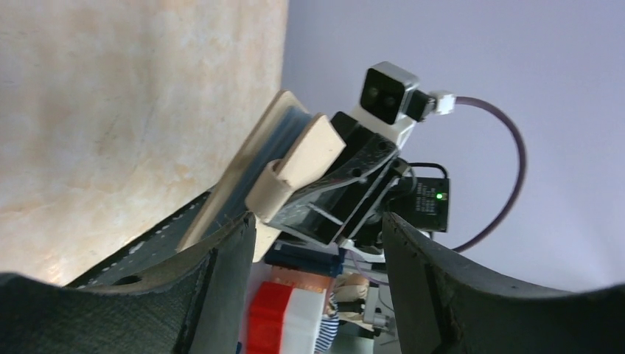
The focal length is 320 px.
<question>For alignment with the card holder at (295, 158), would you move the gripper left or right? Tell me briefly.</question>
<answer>Horizontally, the card holder at (295, 158) is offset from the gripper to the left.</answer>
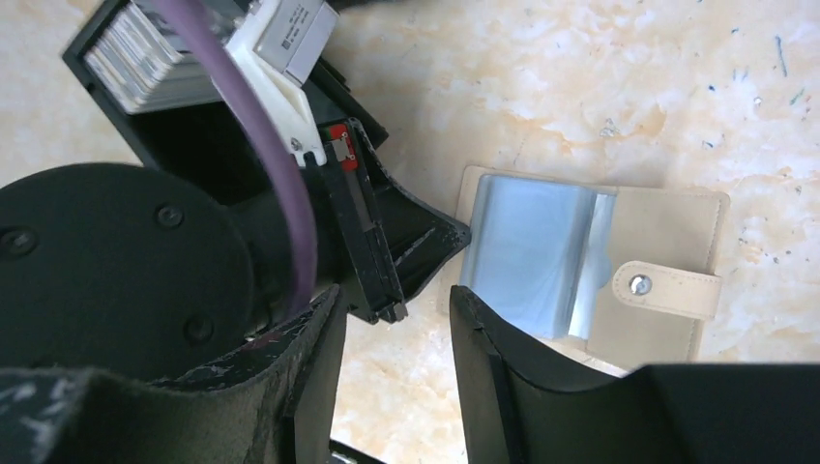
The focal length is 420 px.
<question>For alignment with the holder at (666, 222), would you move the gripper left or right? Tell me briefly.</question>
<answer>Horizontally, the holder at (666, 222) is offset from the gripper to the right.</answer>
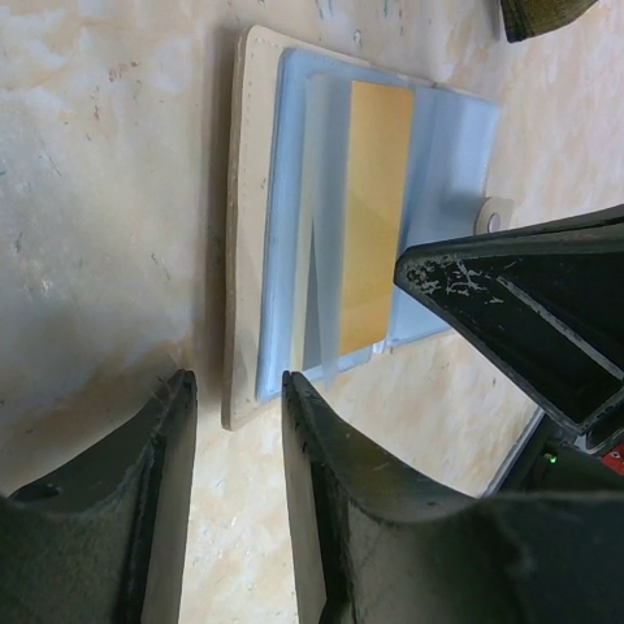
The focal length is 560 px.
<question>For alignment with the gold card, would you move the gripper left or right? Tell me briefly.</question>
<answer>Horizontally, the gold card is offset from the gripper to the right.</answer>
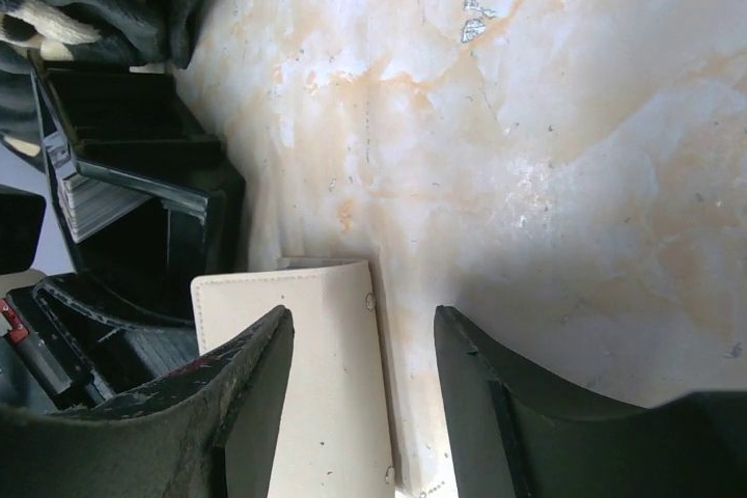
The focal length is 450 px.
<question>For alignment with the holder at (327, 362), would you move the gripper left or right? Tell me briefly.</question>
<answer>Horizontally, the holder at (327, 362) is offset from the gripper to the left.</answer>
